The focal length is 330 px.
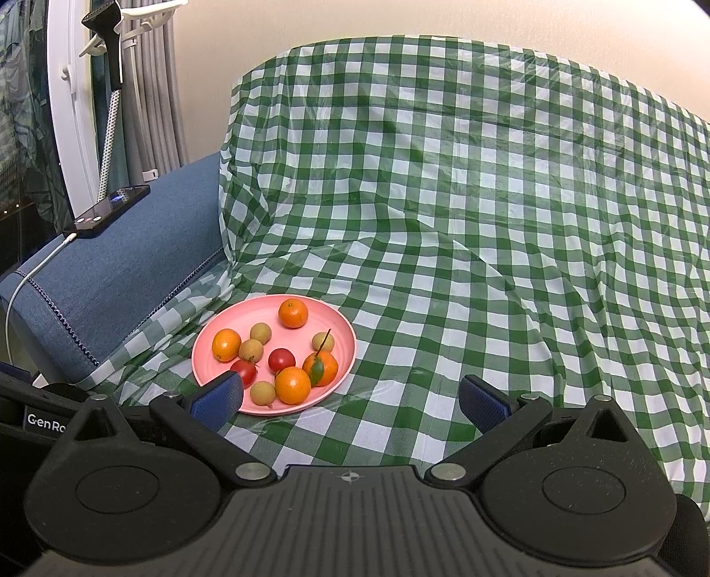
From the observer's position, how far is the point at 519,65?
1.715 ft

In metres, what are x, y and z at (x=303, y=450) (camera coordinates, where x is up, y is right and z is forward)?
(-0.148, -0.047, 0.295)

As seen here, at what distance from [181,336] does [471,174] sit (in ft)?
1.95

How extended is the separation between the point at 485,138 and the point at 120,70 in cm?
88.7

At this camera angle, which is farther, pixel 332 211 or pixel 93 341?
pixel 332 211

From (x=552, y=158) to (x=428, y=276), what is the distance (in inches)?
15.84

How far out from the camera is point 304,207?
66.8 centimetres

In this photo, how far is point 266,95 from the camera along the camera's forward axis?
2.082ft

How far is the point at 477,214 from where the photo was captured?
60.1 centimetres

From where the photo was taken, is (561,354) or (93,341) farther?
(561,354)

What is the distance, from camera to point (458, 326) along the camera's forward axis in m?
0.44

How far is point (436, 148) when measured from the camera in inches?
24.26

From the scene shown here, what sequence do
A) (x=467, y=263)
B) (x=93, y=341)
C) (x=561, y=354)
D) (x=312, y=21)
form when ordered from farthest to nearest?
(x=312, y=21) → (x=467, y=263) → (x=561, y=354) → (x=93, y=341)

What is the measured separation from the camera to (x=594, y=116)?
51.2cm

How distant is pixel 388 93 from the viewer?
60.7 cm

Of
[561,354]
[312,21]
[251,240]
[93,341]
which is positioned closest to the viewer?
[93,341]

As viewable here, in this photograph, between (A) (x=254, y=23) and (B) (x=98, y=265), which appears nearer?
(B) (x=98, y=265)

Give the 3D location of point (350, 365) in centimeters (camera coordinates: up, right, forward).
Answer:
(-7.3, -0.2, 34.9)

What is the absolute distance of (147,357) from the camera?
347mm

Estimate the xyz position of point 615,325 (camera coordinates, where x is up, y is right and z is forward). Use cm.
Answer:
(-4.6, 42.6, 41.3)

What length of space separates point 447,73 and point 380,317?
21.25 inches

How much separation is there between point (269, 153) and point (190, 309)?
15.77 inches

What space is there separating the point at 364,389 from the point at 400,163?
470 mm
